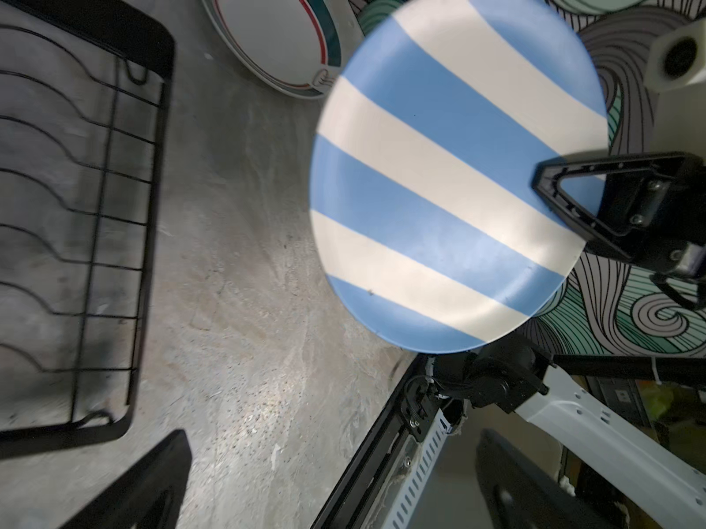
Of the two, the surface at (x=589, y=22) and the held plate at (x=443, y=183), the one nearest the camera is the held plate at (x=443, y=183).
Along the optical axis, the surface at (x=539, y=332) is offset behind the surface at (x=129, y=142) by 44.0 cm.
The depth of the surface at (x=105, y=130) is 24.3 cm.
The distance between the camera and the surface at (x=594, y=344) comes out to 63.9 cm.
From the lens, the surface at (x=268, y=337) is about 31.2 cm away.
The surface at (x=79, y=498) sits 19.4 cm from the camera.
